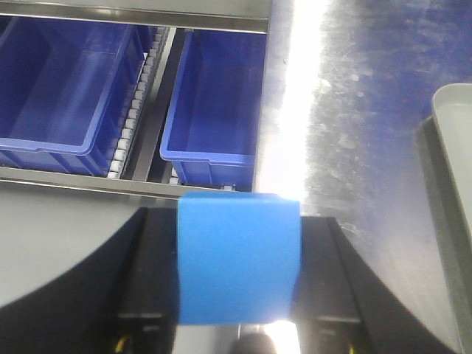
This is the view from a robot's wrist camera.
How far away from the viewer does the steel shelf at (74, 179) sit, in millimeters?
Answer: 919 mm
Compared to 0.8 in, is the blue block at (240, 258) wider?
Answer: yes
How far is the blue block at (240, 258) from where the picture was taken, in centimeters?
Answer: 9.6 cm
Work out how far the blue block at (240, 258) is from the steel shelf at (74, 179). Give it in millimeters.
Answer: 910 mm
